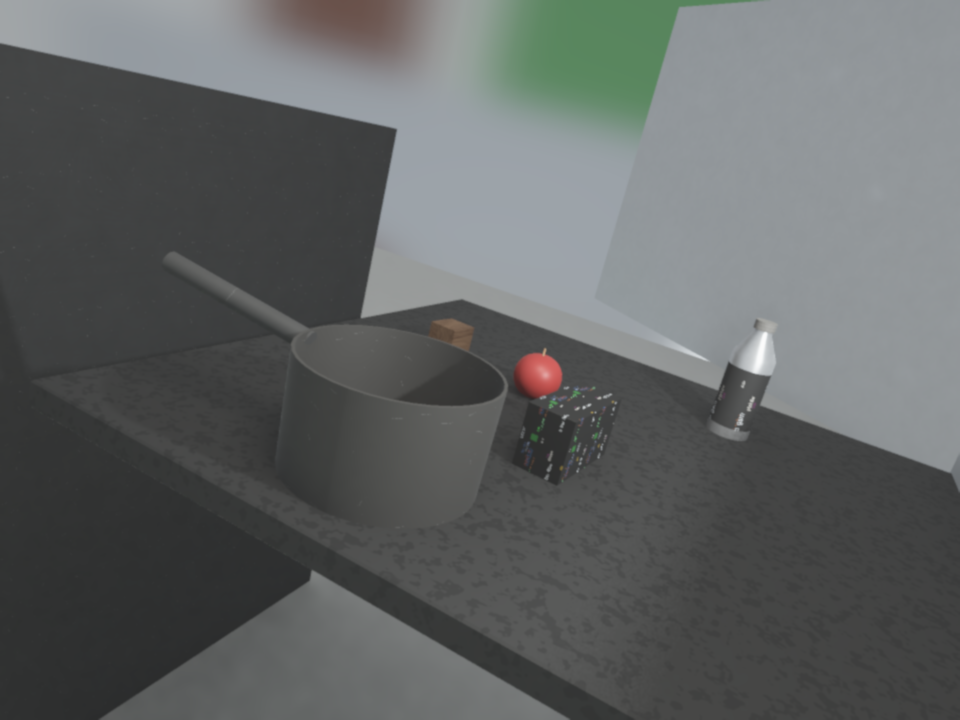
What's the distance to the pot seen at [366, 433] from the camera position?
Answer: 22.5 in
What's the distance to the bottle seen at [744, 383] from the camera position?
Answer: 39.8 in
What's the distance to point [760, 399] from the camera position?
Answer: 40.3 in
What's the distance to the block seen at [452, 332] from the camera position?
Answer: 42.1 in
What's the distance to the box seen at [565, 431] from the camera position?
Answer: 29.1 in
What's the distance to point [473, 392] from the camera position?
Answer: 28.7 in
